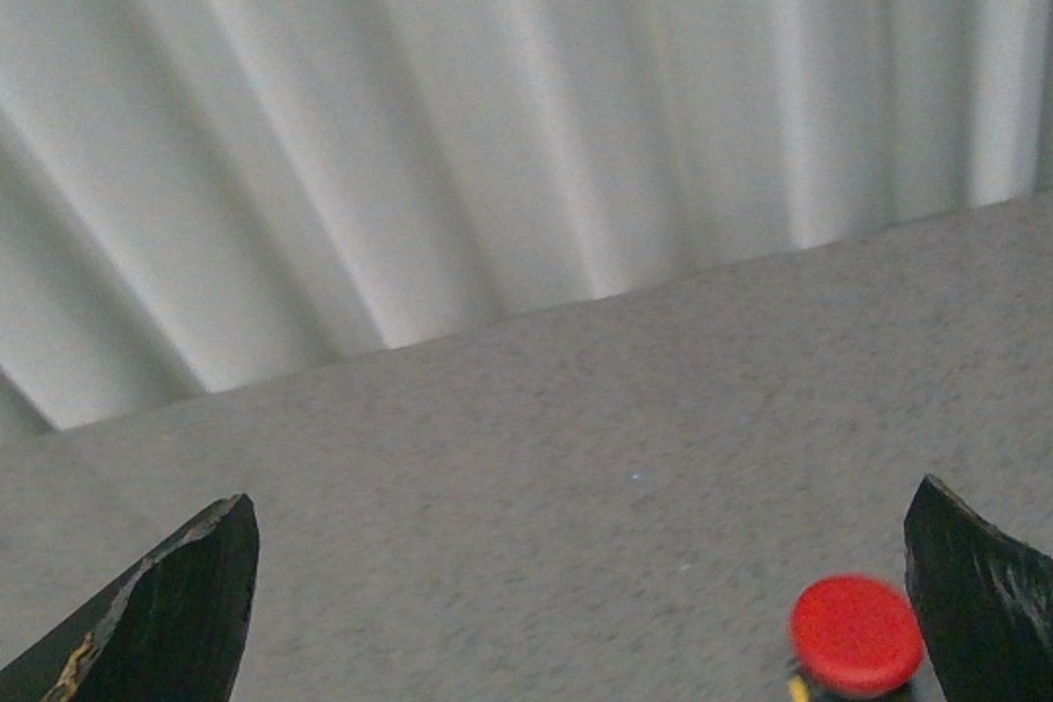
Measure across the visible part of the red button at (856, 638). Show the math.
Actual span ≈ 3.8 cm
Edges: (835, 575), (876, 697)
Span in the image = sqrt((876 - 835)^2 + (697 - 575)^2) = 129 px
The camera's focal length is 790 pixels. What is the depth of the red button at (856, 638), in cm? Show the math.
Distance = focal length * actual span / span in the image = 790 * 3.8 / 129 = 23.3 cm
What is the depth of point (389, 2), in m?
0.47
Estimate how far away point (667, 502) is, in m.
0.40
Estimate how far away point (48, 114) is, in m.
0.50
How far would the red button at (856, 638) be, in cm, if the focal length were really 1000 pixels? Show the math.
Distance = focal length * actual span / span in the image = 1000 * 3.8 / 129 = 29.5 cm
